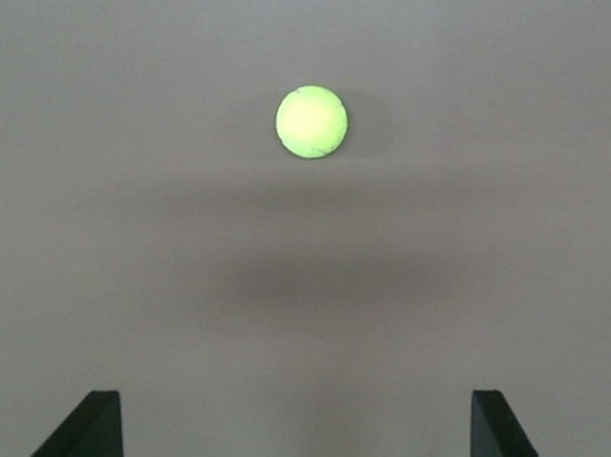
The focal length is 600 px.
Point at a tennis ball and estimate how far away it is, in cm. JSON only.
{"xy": [311, 116], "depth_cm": 53.0}
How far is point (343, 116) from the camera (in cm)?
54.3
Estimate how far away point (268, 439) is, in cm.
65.0
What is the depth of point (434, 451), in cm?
65.2
